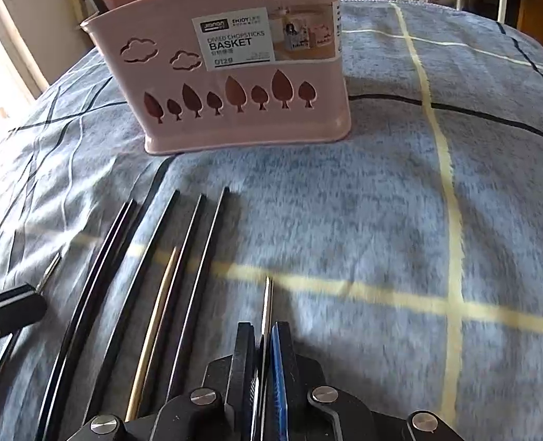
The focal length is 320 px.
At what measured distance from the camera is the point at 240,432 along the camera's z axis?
0.06 m

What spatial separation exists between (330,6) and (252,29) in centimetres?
4.1

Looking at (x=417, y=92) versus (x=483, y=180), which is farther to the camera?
(x=417, y=92)

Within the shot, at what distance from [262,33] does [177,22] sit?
45 millimetres

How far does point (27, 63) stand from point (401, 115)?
151.7cm

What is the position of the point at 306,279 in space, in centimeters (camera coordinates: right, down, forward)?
(1.5, 2.5, 13.6)

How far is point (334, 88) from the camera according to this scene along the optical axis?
0.17 m

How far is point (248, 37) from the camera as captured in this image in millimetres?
148

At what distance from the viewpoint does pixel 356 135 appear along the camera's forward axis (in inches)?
7.42

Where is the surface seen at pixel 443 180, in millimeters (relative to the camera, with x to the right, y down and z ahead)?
(93, -23, 155)

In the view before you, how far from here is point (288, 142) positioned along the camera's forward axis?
192mm

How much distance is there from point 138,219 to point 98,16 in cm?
12.4

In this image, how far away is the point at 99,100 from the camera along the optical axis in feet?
0.98

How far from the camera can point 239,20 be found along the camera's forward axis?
140mm

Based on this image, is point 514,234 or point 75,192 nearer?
point 514,234

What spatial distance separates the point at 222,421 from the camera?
67 millimetres

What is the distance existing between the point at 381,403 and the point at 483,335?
5.1 cm

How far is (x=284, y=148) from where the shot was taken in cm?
19.0

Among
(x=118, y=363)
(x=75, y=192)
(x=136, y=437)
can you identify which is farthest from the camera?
(x=75, y=192)

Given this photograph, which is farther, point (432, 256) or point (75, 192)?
point (75, 192)

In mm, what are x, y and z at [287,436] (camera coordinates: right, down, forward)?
(4, 50, 63)

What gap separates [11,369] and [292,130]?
226 mm

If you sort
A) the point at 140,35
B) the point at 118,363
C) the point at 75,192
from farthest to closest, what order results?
the point at 75,192 → the point at 140,35 → the point at 118,363
